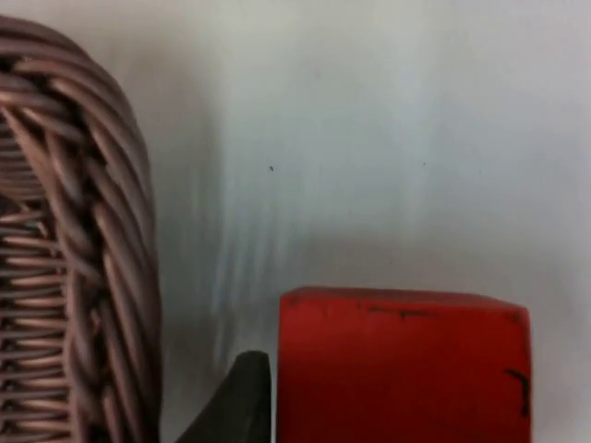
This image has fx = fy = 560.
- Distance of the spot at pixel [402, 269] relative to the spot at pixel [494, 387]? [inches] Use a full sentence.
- The estimated distance from the spot at pixel [402, 269] to the spot at pixel [494, 387] is 2.1 in.
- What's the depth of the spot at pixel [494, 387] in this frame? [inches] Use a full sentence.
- The scene depth at the spot at pixel [494, 387] is 3.9 in.
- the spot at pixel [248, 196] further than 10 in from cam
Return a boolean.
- false
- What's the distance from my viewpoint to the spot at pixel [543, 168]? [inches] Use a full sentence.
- Along the camera's viewing axis, the spot at pixel [543, 168] is 5.7 in out.
